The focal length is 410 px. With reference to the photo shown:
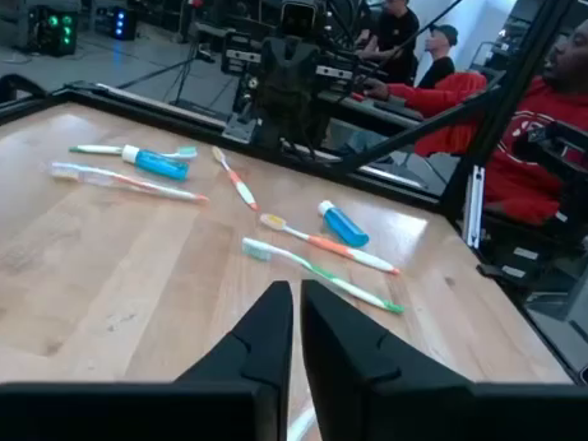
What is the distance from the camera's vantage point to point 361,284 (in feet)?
1.585

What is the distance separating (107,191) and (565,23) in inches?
28.93

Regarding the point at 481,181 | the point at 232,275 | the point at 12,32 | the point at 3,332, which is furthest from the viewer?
the point at 12,32

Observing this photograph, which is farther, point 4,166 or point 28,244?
point 4,166

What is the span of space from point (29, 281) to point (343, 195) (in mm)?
513

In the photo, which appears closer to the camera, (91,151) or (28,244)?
(28,244)

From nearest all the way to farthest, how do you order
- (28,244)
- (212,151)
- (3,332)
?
1. (3,332)
2. (28,244)
3. (212,151)

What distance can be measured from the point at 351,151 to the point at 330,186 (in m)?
0.101

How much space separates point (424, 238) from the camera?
0.671 meters

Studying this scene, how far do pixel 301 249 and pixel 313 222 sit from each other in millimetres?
87

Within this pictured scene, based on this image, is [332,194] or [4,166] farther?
[332,194]

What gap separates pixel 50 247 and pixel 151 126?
0.406m

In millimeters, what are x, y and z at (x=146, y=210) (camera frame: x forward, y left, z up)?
(463, 171, 11)

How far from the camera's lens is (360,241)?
22.20 inches

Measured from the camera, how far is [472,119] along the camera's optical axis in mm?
801

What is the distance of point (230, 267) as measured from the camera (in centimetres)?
42.4

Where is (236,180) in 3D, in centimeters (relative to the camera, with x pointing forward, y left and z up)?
(62.1, 8.8, 6.1)

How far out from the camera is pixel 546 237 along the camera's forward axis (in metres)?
0.838

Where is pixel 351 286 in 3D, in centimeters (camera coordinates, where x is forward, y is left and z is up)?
(45.7, -6.1, -7.1)

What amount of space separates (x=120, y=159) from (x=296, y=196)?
26.5cm

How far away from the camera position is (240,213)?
536mm

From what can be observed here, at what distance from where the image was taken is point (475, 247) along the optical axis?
2.339 ft

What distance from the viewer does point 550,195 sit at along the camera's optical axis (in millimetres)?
880
